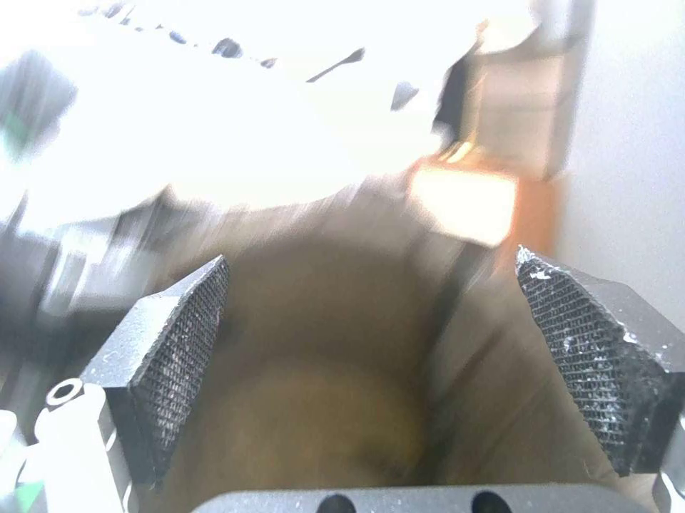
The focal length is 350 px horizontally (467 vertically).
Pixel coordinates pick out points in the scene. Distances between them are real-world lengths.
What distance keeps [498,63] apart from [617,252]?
0.557 meters

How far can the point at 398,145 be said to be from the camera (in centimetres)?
108.9

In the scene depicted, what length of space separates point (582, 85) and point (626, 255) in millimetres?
369

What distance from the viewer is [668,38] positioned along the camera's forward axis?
0.784 metres

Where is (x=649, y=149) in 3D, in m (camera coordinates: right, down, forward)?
(0.757, -0.200, 0.850)

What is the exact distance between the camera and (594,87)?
0.918 m

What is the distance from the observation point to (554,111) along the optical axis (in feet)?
3.323

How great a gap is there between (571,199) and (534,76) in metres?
0.299

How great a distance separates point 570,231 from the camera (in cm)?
104.1

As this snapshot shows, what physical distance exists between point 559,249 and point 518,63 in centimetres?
45.5

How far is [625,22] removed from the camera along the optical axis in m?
0.839

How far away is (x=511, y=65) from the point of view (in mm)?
1088

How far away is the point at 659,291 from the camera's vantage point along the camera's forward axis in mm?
891

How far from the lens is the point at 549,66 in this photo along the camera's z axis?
99.9 centimetres

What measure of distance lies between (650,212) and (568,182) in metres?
0.203

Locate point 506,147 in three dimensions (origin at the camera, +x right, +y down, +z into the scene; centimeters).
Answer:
(54.6, -27.8, 115.5)

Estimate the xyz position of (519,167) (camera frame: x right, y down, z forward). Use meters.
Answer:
(0.577, -0.221, 1.131)

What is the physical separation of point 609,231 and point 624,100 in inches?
10.37
